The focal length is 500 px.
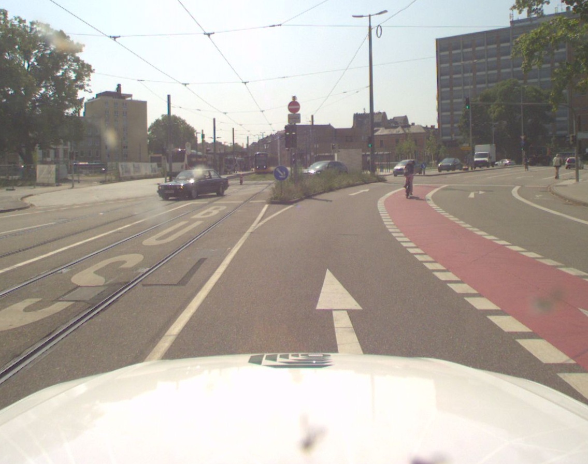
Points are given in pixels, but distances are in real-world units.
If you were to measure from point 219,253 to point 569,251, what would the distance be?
19.3ft

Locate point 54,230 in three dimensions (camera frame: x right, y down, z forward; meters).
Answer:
(-5.76, -0.07, 11.98)

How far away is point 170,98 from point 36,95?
82.9 feet

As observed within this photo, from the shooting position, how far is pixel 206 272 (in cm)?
698

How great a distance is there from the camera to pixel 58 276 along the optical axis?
6.85m

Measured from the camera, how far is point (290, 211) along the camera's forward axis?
15.9 meters

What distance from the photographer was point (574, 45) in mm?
27918

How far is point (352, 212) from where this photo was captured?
15.7m

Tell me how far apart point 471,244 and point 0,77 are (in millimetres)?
59803

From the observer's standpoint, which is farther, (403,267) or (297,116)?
(297,116)

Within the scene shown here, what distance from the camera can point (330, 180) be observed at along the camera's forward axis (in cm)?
2663

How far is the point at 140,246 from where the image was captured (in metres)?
9.29

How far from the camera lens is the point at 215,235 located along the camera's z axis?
10.6 metres

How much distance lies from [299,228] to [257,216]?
269cm

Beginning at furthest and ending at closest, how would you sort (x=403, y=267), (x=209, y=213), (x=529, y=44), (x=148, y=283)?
(x=529, y=44), (x=209, y=213), (x=403, y=267), (x=148, y=283)

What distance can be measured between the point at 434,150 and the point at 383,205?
62564mm

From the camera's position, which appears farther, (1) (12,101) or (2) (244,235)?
(1) (12,101)

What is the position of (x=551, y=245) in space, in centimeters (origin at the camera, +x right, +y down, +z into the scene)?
(467, 20, 936)

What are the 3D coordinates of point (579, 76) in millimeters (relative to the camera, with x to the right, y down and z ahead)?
(16021, -8688, 27768)

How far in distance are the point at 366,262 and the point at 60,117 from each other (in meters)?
63.4

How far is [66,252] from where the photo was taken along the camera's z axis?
28.8ft

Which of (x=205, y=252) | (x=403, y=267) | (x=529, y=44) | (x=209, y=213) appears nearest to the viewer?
(x=403, y=267)
